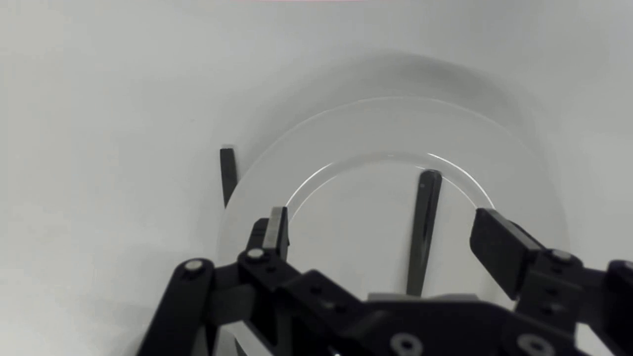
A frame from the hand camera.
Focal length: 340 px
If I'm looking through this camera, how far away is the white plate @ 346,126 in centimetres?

24.3

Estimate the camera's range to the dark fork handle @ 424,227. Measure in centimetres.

26.4

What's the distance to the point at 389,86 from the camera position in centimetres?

24.9

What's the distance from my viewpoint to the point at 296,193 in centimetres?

25.9

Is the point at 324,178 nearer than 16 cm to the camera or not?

no

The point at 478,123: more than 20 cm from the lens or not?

yes

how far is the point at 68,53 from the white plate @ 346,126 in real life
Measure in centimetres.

21.0

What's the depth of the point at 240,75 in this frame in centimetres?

24.9

